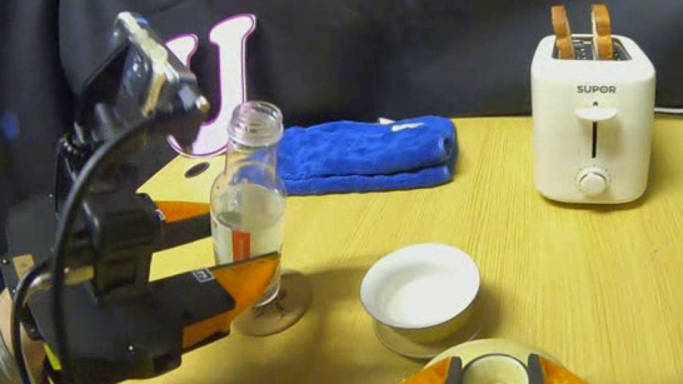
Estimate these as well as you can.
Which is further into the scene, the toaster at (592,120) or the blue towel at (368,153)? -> the blue towel
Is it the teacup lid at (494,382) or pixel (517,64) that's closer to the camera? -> the teacup lid at (494,382)
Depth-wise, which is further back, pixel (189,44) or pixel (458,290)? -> pixel (189,44)
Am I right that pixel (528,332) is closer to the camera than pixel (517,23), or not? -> yes
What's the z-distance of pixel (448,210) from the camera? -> approx. 43.6 centimetres
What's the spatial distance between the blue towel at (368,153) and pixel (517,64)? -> approx. 28.3 centimetres
